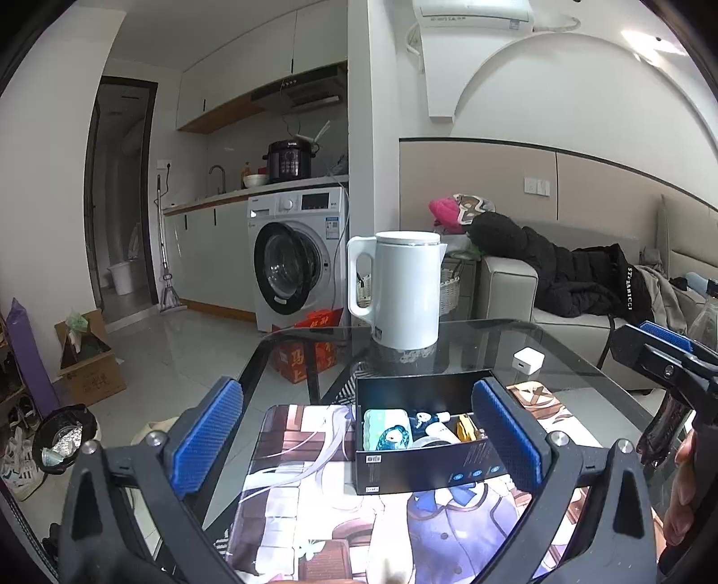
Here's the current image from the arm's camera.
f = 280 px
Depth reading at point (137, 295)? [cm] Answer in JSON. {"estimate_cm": 229}
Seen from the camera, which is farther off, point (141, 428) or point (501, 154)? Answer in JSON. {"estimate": "point (501, 154)"}
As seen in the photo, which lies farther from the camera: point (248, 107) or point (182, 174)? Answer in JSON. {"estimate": "point (182, 174)"}
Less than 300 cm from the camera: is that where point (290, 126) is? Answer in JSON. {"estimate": true}
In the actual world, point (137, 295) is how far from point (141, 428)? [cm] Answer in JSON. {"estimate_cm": 224}
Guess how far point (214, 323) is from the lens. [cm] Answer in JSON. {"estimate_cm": 179}
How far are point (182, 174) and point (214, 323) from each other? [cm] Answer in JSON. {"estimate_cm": 147}
